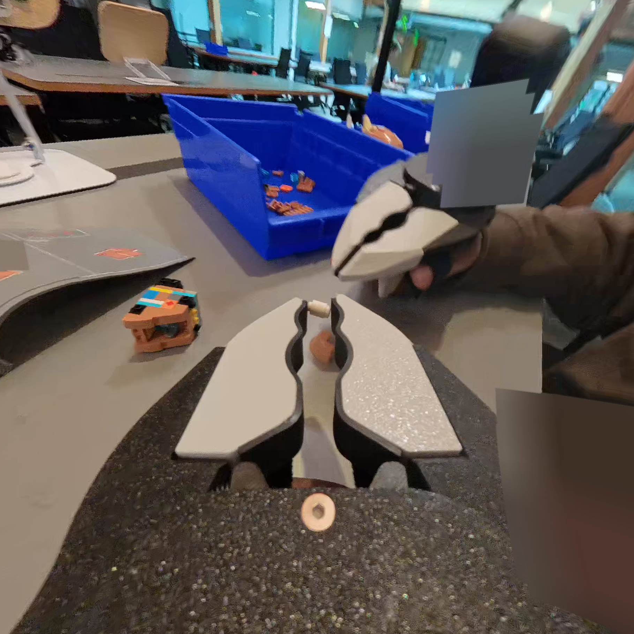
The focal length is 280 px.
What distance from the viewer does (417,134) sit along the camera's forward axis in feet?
2.28

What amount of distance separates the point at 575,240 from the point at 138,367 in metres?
0.41

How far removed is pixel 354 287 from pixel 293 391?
0.23 m

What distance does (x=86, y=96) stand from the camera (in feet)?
4.69

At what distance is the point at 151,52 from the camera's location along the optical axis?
5.152ft

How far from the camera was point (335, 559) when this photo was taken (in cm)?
4.4

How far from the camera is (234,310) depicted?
249 millimetres

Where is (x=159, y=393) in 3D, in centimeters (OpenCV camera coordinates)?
(-10.2, 5.0, 18.3)

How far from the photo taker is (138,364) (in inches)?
7.73

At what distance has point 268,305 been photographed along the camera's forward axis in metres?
0.26

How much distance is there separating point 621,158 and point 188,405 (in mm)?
1767

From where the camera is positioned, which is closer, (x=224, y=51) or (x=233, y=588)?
(x=233, y=588)

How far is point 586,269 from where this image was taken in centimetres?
29.1

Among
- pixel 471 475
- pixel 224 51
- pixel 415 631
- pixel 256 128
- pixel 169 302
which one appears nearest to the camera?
pixel 415 631

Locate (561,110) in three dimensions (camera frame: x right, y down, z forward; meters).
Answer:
(3.540, -2.994, 4.077)

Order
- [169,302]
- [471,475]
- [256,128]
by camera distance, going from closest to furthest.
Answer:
1. [471,475]
2. [169,302]
3. [256,128]

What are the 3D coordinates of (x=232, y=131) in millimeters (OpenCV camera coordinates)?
(-135, -292, 448)

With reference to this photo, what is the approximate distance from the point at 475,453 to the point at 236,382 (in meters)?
0.06

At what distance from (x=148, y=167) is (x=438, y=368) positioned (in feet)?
1.80

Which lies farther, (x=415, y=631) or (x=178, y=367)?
(x=178, y=367)

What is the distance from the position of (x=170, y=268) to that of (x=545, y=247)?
14.87 inches

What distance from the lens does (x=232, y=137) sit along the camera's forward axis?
45.4cm

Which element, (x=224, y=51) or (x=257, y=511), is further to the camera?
(x=224, y=51)
